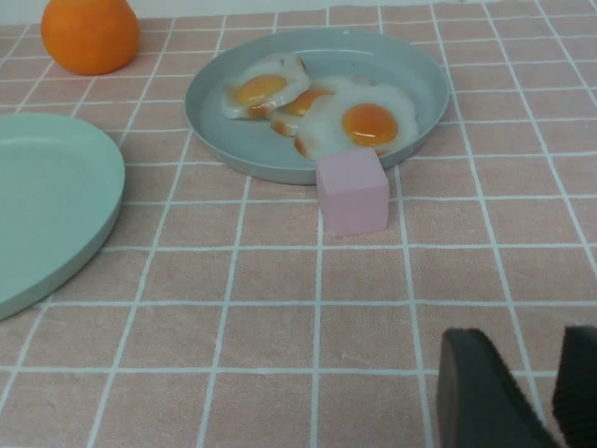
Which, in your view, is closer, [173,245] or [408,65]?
[173,245]

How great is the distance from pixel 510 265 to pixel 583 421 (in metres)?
0.20

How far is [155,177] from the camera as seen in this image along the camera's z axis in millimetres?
373

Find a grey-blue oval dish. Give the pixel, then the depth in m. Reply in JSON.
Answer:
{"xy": [423, 69], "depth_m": 0.428}

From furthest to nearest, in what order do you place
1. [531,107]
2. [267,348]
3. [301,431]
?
[531,107], [267,348], [301,431]

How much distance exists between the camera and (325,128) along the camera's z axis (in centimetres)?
39.4

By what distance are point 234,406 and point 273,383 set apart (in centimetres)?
2.0

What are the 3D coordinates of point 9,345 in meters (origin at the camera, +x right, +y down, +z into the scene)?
(-0.145, 0.061, 0.283)

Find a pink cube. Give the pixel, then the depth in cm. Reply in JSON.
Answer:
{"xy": [352, 190], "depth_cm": 30.0}

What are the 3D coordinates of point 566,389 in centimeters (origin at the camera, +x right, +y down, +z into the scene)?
(5.2, 3.2, 10.9)

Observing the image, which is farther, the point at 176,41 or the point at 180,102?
the point at 176,41

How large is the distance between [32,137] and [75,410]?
231 mm

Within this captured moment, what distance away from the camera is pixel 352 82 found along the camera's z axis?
16.85 inches

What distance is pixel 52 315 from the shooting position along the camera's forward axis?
29.4cm

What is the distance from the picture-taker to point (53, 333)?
286 millimetres

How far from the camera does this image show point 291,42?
47.6 centimetres

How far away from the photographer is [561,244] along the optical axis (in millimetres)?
305

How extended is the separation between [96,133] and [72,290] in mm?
132

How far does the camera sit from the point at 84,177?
375 mm
